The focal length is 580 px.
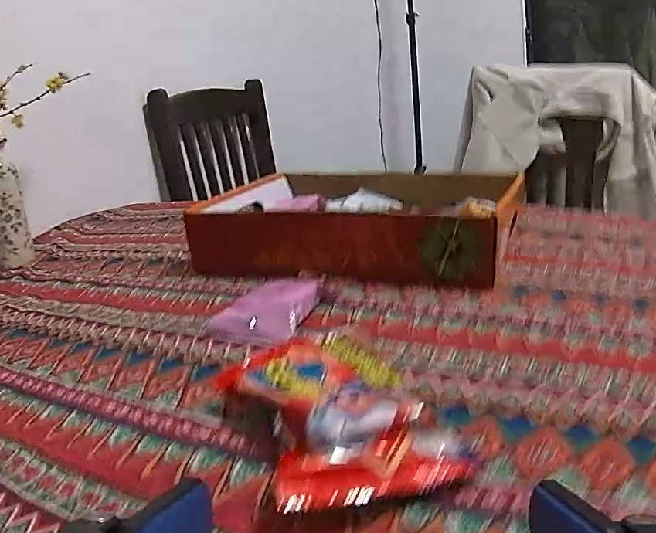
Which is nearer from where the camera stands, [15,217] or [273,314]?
[273,314]

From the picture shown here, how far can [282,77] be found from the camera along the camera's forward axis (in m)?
1.567

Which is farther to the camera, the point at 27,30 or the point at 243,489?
the point at 27,30

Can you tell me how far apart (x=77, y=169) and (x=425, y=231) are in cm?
78.8

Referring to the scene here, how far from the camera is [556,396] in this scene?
12.39 inches

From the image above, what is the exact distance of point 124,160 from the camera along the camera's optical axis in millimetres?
1122

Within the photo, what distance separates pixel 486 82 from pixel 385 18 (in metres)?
0.694

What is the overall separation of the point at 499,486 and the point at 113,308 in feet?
1.384

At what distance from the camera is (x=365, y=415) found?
257 mm

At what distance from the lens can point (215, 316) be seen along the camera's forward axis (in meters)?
0.458

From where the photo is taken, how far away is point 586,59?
75.02 inches

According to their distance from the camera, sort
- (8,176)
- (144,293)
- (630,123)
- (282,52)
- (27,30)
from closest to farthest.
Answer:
(144,293) → (8,176) → (27,30) → (630,123) → (282,52)

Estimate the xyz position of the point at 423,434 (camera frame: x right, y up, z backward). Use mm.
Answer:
(44, -78, -256)

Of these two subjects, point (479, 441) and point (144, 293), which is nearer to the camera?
point (479, 441)

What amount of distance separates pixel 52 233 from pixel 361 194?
56.5cm

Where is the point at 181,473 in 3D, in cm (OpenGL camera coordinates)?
(-7.9, -10.6, -28.1)

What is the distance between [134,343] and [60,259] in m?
0.410

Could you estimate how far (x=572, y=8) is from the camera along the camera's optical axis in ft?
6.131

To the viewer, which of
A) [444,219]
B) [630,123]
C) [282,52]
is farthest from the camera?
[282,52]

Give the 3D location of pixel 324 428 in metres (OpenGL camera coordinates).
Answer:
(-0.002, -0.073, -0.253)

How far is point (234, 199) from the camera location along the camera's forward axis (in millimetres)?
680

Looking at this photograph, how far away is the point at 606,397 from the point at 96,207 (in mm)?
1004

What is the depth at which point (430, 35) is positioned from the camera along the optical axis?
1907 mm
